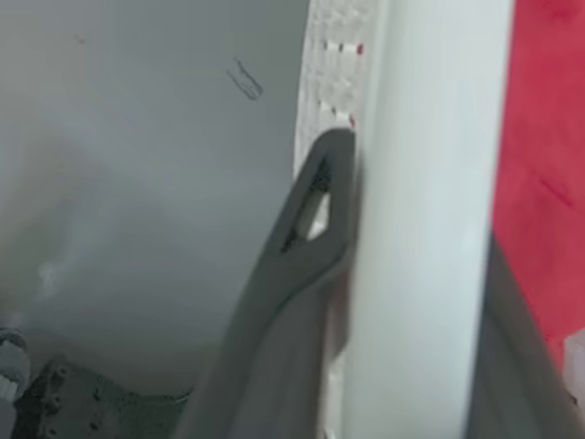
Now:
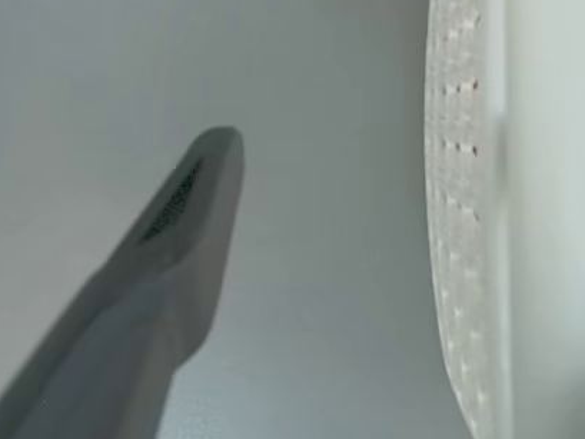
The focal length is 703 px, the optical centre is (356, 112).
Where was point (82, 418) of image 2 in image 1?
on the gripper
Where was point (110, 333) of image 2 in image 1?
on the gripper
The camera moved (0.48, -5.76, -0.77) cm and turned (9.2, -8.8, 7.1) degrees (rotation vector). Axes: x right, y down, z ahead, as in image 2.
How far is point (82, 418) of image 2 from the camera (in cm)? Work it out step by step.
Match in image 1: it moves with the camera, so can't triangulate
Estimated depth ≈ 6.7 cm
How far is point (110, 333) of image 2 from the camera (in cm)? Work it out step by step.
Match in image 1: it moves with the camera, so can't triangulate
Estimated depth ≈ 7.5 cm
